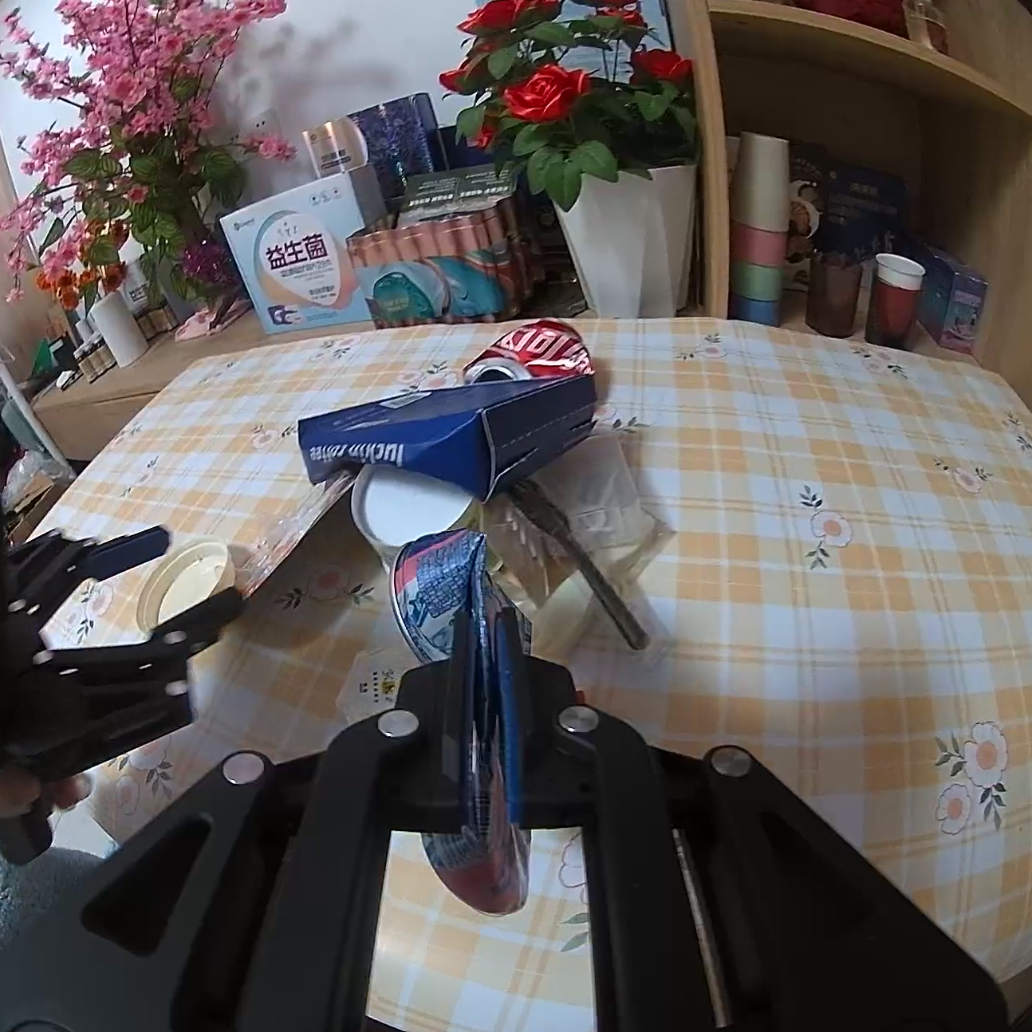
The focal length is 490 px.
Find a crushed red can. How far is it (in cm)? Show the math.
Position in the image: (549, 346)
Endpoints: (481, 353), (584, 345)
Size in pixels = √((584 - 481)² + (353 - 345)²) = 103 px
Actual size ≈ 8.3 cm
Depth = focal length · actual size / size in pixels = 490 · 8.3 / 103 = 39.5 cm
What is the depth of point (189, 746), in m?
0.225
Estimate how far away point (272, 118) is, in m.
0.712
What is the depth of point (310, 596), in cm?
29.4
